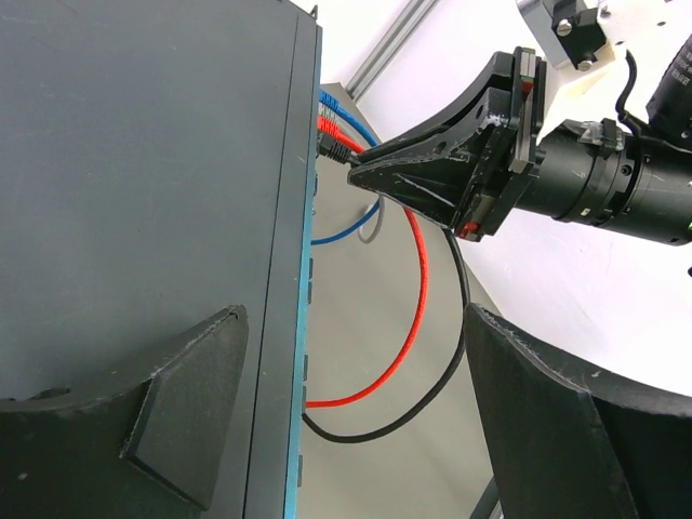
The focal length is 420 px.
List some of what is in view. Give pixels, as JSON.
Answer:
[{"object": "black cable", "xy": [464, 282]}]

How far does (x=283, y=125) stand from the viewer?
232 millimetres

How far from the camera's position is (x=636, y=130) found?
230mm

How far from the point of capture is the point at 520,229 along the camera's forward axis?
78.3 centimetres

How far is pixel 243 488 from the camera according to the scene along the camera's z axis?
14.3 centimetres

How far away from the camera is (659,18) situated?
6.06 inches

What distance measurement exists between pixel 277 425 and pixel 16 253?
10.4 centimetres

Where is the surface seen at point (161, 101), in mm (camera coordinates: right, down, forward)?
(-85, -71, 187)

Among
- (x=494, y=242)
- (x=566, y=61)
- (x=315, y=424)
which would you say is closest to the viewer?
(x=566, y=61)

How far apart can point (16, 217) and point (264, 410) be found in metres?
0.106

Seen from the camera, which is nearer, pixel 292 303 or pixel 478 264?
pixel 292 303

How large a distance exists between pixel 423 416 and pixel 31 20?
1.895 feet

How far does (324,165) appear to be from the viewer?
70.9cm

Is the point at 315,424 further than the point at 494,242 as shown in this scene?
No

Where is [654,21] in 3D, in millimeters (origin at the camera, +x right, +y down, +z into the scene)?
(112, -89, 155)

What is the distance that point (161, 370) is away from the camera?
88 mm

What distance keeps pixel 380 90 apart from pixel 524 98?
0.705 meters

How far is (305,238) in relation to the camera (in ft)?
0.684
